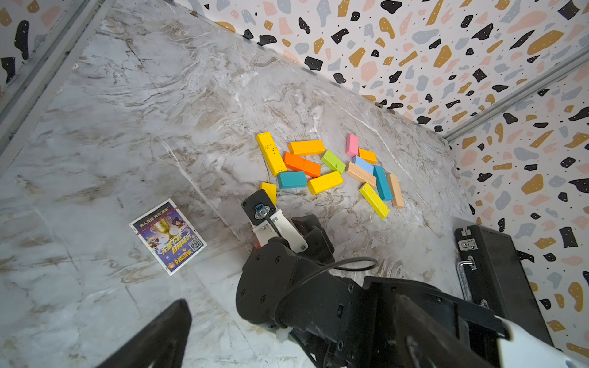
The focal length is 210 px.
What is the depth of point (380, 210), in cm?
50.5
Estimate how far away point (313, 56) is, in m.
0.603
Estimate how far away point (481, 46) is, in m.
0.571
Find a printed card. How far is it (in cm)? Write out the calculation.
Position in the image: (168, 235)
Edge pixels: (150, 211), (189, 260)
Apparent span = √((189 − 150)² + (260 − 211)²) = 63 px
Real span ≈ 8.8 cm
Distance from the camera = focal length × real span ÷ apparent span = 210 × 8.8 ÷ 63 = 29.3 cm
